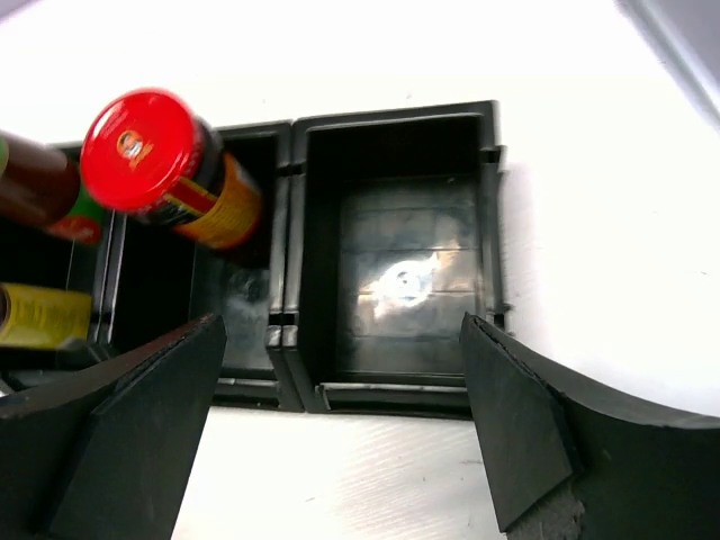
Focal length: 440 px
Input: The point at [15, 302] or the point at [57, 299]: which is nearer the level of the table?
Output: It's the point at [57, 299].
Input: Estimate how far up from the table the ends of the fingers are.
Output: I'd estimate 6.5 in.
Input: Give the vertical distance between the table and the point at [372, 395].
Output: It's 1.7 in up.
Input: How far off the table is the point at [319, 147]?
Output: Its height is 2.6 in.
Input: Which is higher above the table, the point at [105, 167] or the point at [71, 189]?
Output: It's the point at [105, 167].
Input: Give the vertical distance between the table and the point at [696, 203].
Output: It's 0.0 in up.
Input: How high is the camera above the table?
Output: The camera is at 12.2 in.
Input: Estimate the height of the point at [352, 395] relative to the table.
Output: It's 1.7 in up.
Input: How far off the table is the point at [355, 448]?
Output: Its height is 0.0 in.
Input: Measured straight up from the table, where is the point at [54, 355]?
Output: It's 0.6 in up.
